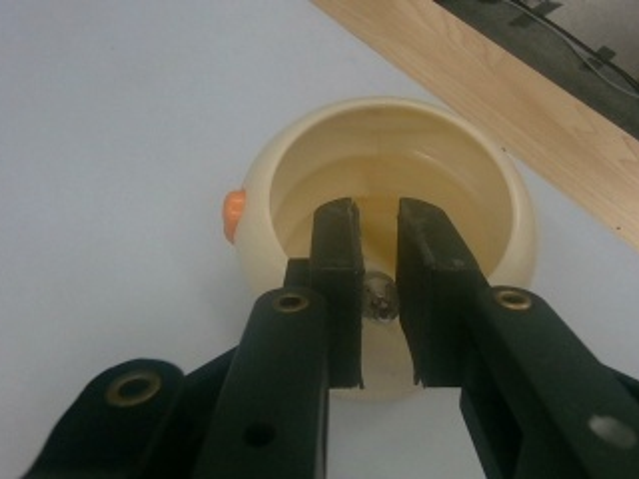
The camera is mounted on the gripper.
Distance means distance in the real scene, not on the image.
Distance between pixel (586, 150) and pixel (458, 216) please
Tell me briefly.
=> Estimated: 18.4 centimetres.
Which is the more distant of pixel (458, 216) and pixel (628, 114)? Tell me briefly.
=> Pixel (628, 114).
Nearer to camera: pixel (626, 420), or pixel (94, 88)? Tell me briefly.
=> Going with pixel (626, 420).
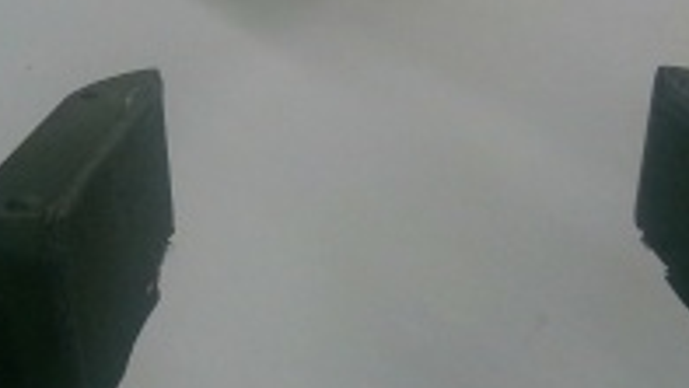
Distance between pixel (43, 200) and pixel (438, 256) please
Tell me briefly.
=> Estimated: 12.6 centimetres.
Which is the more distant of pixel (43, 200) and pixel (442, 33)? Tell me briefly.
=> Pixel (442, 33).
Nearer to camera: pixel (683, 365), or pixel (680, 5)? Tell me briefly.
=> Going with pixel (683, 365).
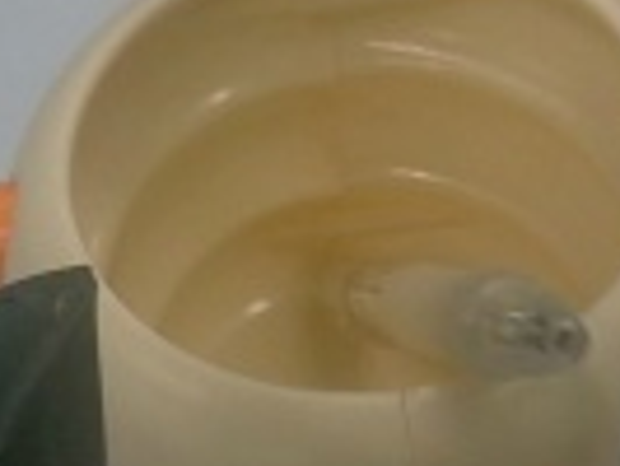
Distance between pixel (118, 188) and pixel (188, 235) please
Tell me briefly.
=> Estimated: 3.3 centimetres.
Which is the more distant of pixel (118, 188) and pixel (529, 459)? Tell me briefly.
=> Pixel (118, 188).
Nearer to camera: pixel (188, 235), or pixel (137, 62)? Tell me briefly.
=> Going with pixel (137, 62).
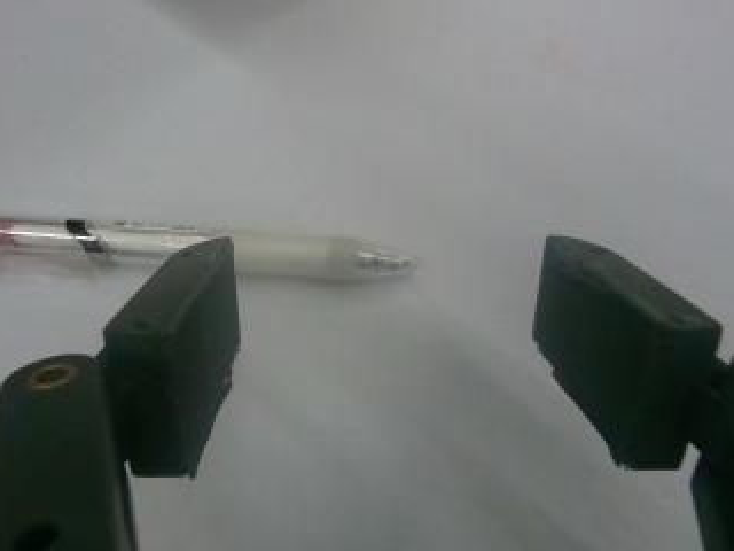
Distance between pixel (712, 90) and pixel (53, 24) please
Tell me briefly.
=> Estimated: 23.4 centimetres.
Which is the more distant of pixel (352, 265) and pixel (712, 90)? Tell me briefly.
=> Pixel (712, 90).
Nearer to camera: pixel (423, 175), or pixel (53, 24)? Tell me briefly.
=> Going with pixel (423, 175).
